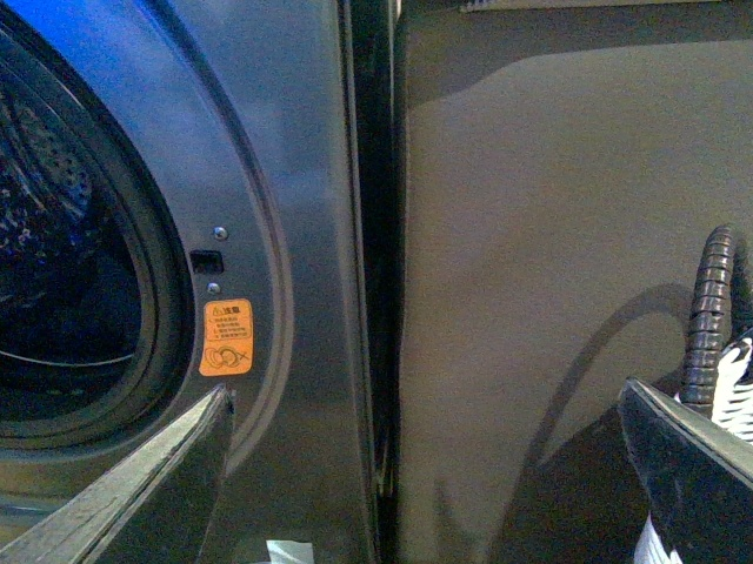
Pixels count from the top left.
Prompt: How far from the camera would you say the black ribbed hose @ <708, 319> is? [cm]
Response: 16.9 cm

Prompt: How much does the wrist need to advance for the fingertips to be even with the machine @ <295, 235>? [cm]
Response: 16.7 cm

Prompt: How far does the machine @ <295, 235> sit to either side of the jaws? [cm]
Response: left: 5.4 cm

Prompt: Horizontally speaking, is the black ribbed hose @ <708, 319> right of the tool tip?
Response: yes

